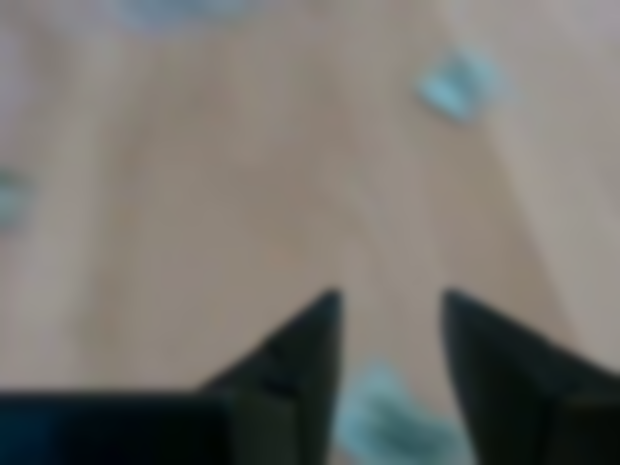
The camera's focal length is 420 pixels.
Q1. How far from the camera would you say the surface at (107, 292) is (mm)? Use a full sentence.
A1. The surface at (107, 292) has a depth from the camera of 179 millimeters.

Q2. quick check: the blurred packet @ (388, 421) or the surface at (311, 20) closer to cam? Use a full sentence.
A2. Between the blurred packet @ (388, 421) and the surface at (311, 20), the one more in the foreground is the blurred packet @ (388, 421).

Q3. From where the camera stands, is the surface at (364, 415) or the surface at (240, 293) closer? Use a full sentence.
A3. Between the surface at (364, 415) and the surface at (240, 293), the one closer to the camera is the surface at (364, 415).

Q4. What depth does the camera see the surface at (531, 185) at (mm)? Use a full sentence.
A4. Relative to the camera, the surface at (531, 185) sits at a depth of 199 millimeters.

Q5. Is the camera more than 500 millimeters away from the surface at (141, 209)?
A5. No

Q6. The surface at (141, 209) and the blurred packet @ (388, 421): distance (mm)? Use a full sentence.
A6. distance from the surface at (141, 209) to the blurred packet @ (388, 421) is roughly 140 millimeters

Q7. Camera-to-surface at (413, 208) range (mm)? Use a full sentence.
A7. Measured from the camera, the surface at (413, 208) is 195 millimeters away.

